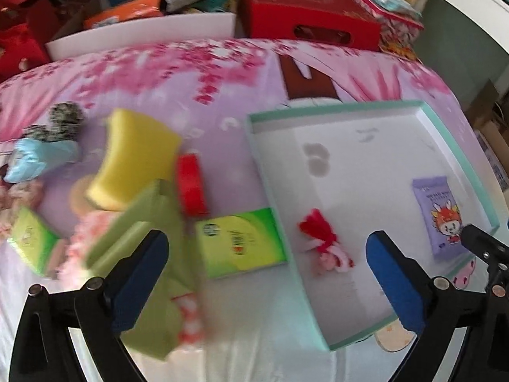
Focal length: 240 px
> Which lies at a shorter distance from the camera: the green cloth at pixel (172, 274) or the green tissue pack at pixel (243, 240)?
green cloth
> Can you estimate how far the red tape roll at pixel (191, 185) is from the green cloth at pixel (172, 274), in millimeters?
68
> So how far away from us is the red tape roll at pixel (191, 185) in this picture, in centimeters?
17.0
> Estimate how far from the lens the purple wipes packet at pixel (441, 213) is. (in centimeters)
22.0
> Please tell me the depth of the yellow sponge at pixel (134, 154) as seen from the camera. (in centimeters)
17.3
